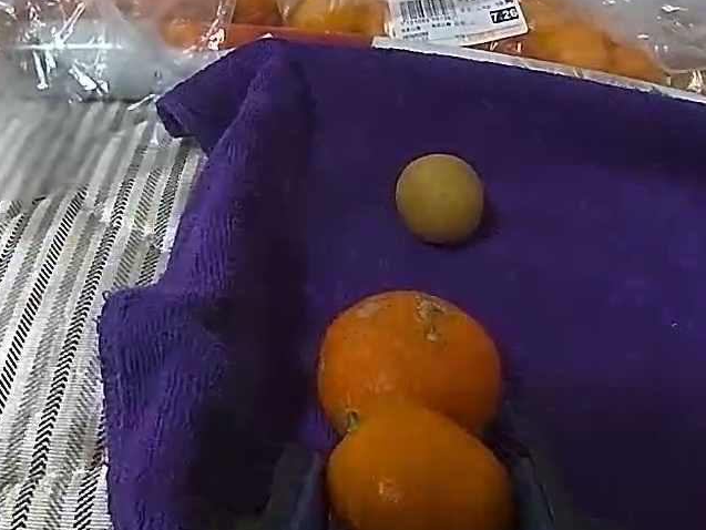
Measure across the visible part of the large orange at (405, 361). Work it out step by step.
Actual size ≈ 3.9 cm
Edge pixels: (318, 361), (500, 361)
Size in pixels = 500 - 318 = 182 px
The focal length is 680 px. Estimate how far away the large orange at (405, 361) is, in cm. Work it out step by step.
Depth = focal length * actual size / size in pixels = 680 * 3.9 / 182 = 14.6 cm
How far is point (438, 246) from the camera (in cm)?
20.6
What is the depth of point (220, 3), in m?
0.229
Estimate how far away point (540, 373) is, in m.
0.180
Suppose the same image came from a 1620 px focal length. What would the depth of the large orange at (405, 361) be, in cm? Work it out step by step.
Depth = focal length * actual size / size in pixels = 1620 * 3.9 / 182 = 34.7 cm
